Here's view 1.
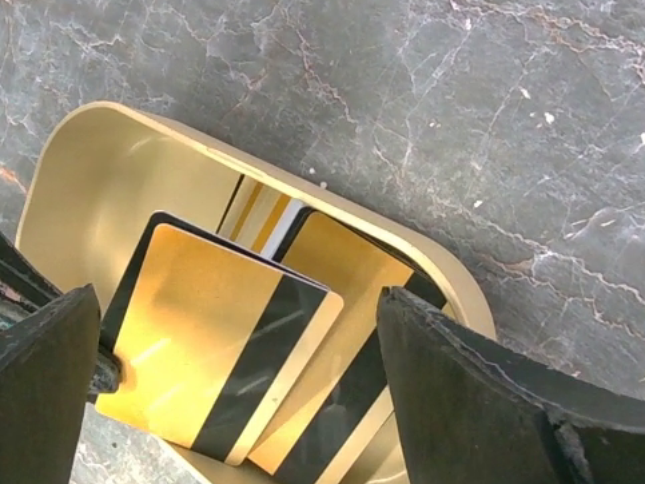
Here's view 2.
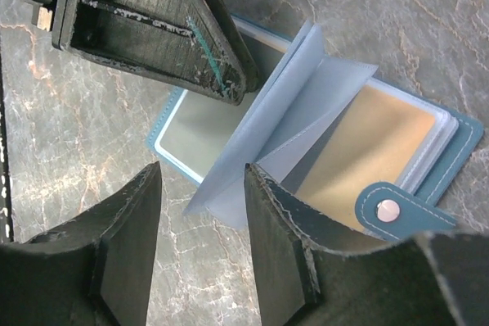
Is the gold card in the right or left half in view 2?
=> Right.
